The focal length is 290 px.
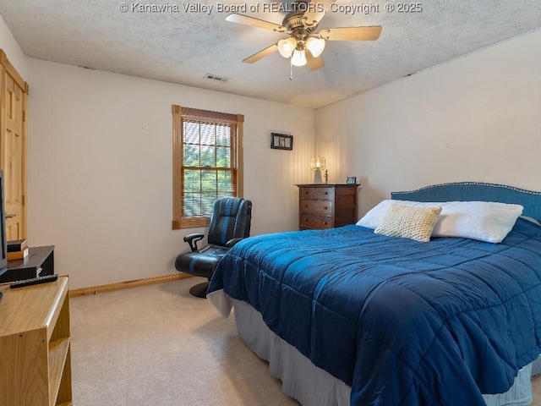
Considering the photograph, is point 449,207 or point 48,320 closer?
point 48,320

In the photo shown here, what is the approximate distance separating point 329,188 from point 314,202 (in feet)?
1.16

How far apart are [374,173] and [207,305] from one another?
2648 millimetres

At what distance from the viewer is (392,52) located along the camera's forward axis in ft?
9.34

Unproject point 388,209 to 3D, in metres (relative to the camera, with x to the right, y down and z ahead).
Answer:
(1.11, 0.06, 2.75)

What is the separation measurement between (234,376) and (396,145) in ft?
10.1

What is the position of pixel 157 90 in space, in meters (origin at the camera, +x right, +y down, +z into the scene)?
(-1.40, -1.40, 3.61)

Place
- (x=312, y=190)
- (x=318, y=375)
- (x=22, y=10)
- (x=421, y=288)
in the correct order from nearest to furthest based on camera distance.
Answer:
(x=421, y=288), (x=318, y=375), (x=22, y=10), (x=312, y=190)

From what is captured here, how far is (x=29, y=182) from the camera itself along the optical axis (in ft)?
9.77

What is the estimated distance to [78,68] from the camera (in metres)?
3.18

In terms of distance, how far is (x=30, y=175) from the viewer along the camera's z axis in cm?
298

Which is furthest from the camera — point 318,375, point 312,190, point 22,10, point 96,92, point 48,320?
point 312,190

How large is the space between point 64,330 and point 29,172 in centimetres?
228

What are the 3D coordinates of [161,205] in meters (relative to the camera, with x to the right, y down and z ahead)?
(-1.38, 0.03, 3.69)

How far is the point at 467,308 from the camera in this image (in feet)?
3.73

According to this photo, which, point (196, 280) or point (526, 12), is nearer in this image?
point (526, 12)

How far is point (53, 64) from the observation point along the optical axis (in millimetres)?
3072

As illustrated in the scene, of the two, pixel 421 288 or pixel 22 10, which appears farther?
pixel 22 10

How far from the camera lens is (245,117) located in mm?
4203

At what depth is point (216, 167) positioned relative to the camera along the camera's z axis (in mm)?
4086

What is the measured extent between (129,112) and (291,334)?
3170 millimetres

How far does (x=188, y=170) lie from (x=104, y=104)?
3.94 feet

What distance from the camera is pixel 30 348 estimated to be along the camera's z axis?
0.90m
